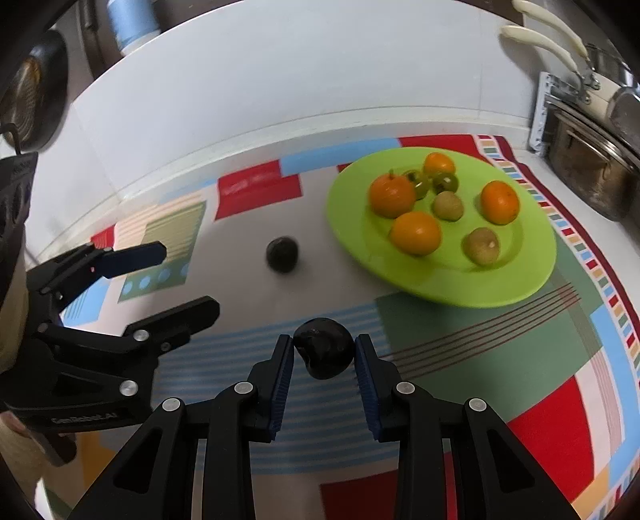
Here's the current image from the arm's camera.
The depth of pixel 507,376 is 0.11 metres.
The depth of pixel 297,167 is 0.28 metres.
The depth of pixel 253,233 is 0.23 metres.
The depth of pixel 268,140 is 0.28 metres.
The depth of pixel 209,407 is 0.07 metres.
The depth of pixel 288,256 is 0.18 metres.
